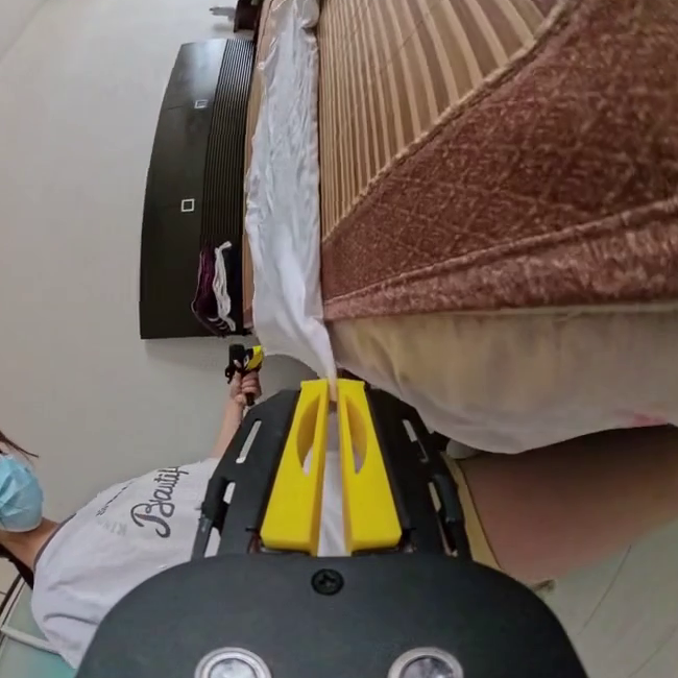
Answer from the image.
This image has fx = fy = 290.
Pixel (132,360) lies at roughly 1580 mm from the camera.
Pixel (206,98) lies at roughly 1521 mm from the camera.
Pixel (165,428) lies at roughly 1671 mm from the camera.
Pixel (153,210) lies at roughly 1534 mm from the camera.
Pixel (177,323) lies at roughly 1622 mm from the camera.
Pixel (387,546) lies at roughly 57 mm from the camera.
